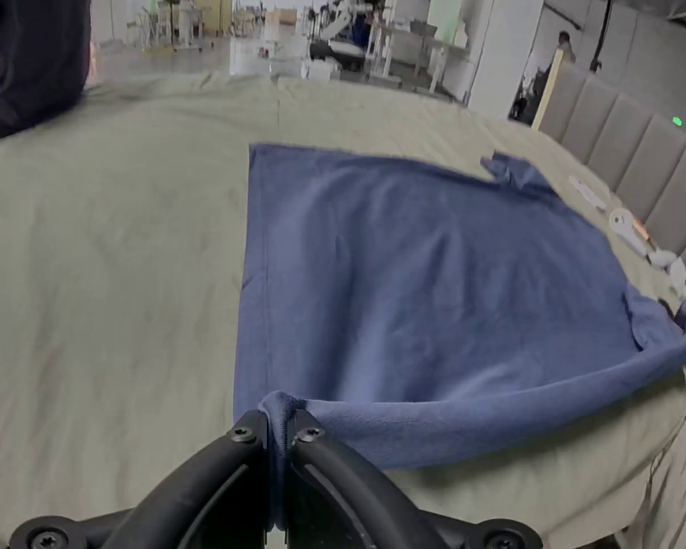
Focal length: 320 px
> Work out how far the surface at x=267, y=261 is from the camera's viewpoint. I need it in cm. Format: JSON
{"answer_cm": 25.1}
> Tell me how far into the scene the surface at x=50, y=80 sits, measured from the camera. I need it in cm. Format: JSON
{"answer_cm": 41.3}
> Would the surface at x=465, y=300 be farther from the viewpoint than the surface at x=367, y=133? Format: JSON
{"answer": false}
